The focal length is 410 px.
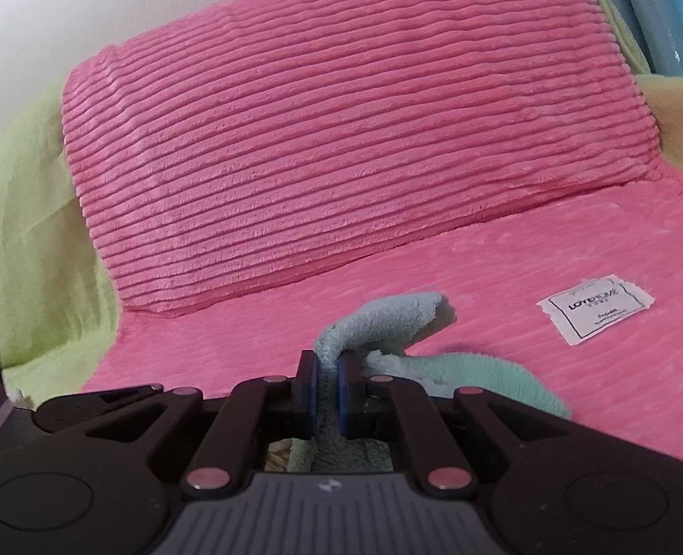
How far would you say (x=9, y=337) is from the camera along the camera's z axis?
2.131 ft

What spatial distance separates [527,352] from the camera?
0.967ft

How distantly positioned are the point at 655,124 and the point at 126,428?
69.9 cm

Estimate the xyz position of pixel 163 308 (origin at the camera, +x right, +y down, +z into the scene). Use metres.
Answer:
(-0.279, 0.050, 0.608)

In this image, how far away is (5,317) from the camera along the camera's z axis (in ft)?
2.085

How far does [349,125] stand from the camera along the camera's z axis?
1.649ft

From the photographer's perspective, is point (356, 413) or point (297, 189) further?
point (297, 189)

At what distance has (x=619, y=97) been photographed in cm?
46.4

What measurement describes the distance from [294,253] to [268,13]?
0.339m

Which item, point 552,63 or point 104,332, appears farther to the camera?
point 104,332

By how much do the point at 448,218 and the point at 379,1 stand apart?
1.020ft

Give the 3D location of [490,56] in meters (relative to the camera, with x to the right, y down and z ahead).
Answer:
(0.197, -0.292, 0.468)

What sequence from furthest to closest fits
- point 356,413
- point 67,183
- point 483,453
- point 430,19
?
1. point 67,183
2. point 430,19
3. point 356,413
4. point 483,453

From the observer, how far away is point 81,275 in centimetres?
65.2

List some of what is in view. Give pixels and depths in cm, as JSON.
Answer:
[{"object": "pink ribbed sofa cover", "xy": [531, 261], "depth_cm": 41.7}]

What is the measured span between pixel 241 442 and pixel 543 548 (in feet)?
0.177

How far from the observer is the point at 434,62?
0.476m

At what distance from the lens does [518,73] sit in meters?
0.471
